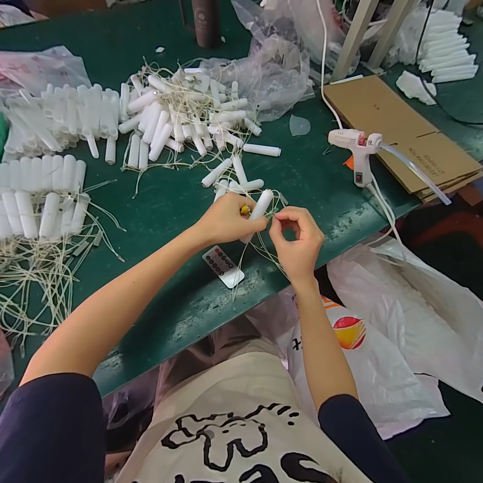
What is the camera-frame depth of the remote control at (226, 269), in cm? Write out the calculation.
Edge pixels: (209, 250), (238, 283)
Actual size across the line of sight ≈ 8.3 cm
Size in pixels = √((238 - 209)² + (283 - 250)²) = 44 px
Focal length ≈ 210 px
Depth = focal length × actual size / size in pixels = 210 × 8.3 / 44 = 39.6 cm
